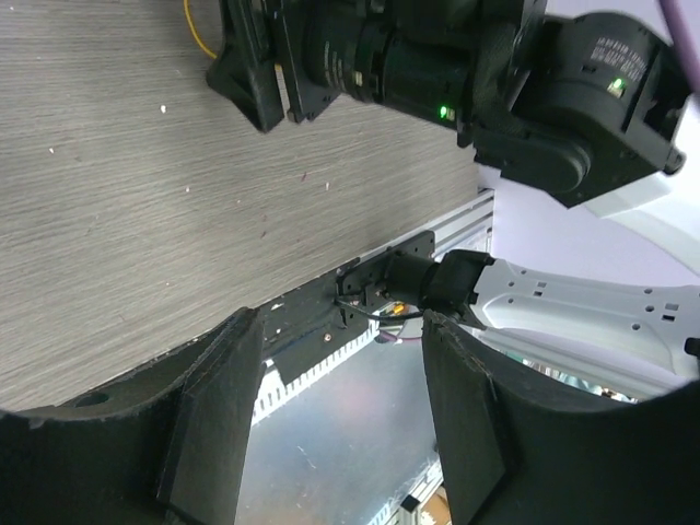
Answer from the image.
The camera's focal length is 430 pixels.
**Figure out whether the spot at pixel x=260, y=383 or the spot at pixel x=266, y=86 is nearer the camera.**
spot at pixel x=266, y=86

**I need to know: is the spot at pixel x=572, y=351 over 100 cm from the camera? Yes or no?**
No.

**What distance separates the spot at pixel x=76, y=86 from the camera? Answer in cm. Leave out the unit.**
27.0

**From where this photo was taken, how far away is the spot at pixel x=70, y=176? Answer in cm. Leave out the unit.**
27.9

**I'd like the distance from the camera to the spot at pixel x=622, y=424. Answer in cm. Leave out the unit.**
4.6

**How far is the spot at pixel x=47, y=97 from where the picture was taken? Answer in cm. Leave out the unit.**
26.0

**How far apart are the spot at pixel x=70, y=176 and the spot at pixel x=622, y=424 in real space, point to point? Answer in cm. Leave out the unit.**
32.5

